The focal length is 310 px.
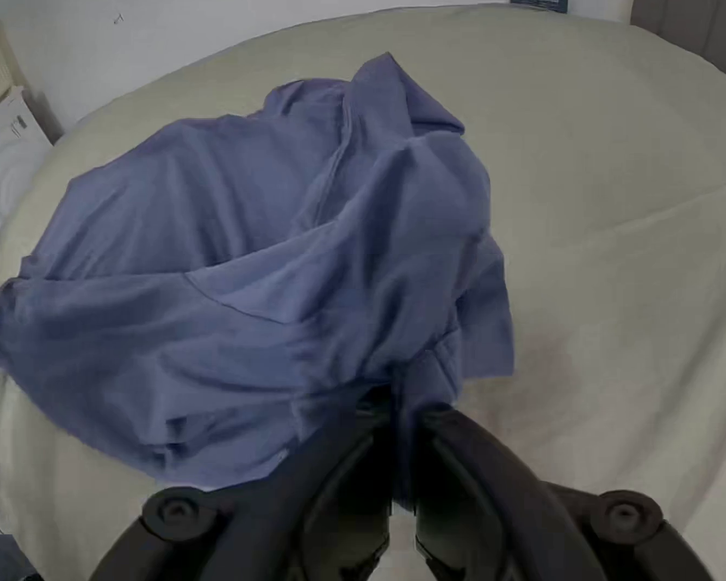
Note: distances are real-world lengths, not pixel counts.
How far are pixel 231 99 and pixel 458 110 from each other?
0.319 metres

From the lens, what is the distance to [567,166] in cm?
18.0

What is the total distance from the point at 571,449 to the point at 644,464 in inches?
1.74

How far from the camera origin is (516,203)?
176mm

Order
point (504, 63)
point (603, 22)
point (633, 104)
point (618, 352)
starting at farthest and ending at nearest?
point (603, 22) → point (504, 63) → point (633, 104) → point (618, 352)

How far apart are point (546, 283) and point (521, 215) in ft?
0.162

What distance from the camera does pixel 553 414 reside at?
4.69 inches

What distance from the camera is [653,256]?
0.437ft

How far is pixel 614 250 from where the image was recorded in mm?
143

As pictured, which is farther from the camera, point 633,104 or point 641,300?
point 633,104

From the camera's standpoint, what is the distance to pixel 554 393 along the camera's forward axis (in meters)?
0.123

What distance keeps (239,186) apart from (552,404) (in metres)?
0.260

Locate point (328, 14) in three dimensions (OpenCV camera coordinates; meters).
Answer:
(-0.125, -0.720, 0.598)

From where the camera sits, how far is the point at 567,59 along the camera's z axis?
0.267 metres

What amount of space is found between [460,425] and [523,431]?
0.065 metres

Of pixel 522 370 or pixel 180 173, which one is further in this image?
pixel 180 173

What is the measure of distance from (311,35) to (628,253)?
2.243ft

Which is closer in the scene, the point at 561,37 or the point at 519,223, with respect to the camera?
the point at 519,223

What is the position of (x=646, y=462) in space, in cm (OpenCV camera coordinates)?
(13.1, 9.1, 9.1)

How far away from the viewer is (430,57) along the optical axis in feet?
1.019

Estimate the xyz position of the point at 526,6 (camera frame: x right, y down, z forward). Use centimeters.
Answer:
(40.0, -73.6, 48.5)

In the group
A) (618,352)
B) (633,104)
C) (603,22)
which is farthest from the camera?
(603,22)

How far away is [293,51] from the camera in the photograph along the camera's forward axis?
0.434m
